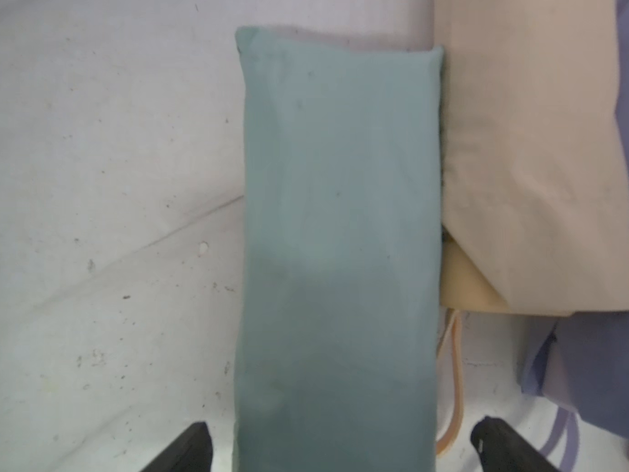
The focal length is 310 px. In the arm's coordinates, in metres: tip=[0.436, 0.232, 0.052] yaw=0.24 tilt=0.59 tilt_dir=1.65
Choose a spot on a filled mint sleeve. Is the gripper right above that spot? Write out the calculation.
Filled mint sleeve: pixel (337, 232)
Spot straight below the gripper: (346, 440)
Error right in the picture ≈ -0.005 m
Error up in the picture ≈ 0.060 m
Picture right, in the arm's axes = (cos(yaw), sin(yaw)) = (cos(0.24), sin(0.24)) = (0.971, 0.238)
Picture up, in the arm's axes = (-sin(yaw), cos(yaw)) = (-0.238, 0.971)
Move = error right × picture right + error up × picture up = -0.005 × (0.971, 0.238) + 0.060 × (-0.238, 0.971) = (-0.019, 0.057) m
Target = tip + move = (0.436, 0.232) + (-0.019, 0.057) = (0.417, 0.289) m
Distance to move = √((-0.019)² + 0.057²) = 0.060 m
Lined up (within 0.02 m)? 0.060 ≥ 0.02, so no
